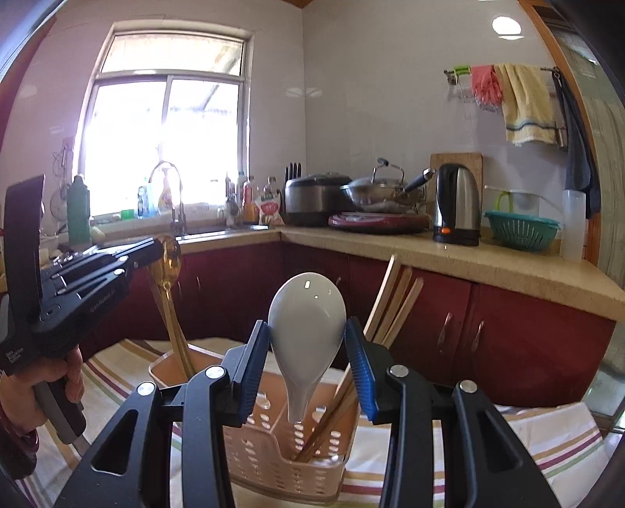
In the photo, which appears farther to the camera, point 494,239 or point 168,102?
point 168,102

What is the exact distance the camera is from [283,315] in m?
0.116

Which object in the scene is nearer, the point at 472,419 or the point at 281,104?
the point at 472,419

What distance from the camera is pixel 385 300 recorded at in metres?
0.153

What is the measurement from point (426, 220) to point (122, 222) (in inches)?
58.04

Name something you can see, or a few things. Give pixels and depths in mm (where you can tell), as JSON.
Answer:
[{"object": "utensil basket", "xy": [273, 449], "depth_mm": 134}, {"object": "striped cloth", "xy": [527, 438]}, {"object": "white ceramic spoon", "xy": [307, 313], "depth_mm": 115}, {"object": "gold spoon", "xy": [168, 297], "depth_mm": 210}]

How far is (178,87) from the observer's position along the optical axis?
1.074 metres

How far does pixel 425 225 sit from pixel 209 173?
1267 millimetres

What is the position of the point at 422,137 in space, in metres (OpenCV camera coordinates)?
(0.564, -0.626, 0.928)

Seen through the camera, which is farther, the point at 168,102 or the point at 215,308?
the point at 168,102

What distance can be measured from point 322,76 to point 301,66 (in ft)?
0.995

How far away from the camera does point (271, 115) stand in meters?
1.417

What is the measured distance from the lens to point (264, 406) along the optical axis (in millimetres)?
209

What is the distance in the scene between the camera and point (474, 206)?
533mm

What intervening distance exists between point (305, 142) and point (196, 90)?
2.968 feet

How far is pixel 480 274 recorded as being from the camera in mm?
376

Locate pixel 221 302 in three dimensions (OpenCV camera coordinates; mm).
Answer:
(-309, 127, 843)

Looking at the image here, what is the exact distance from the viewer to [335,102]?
130.4 cm
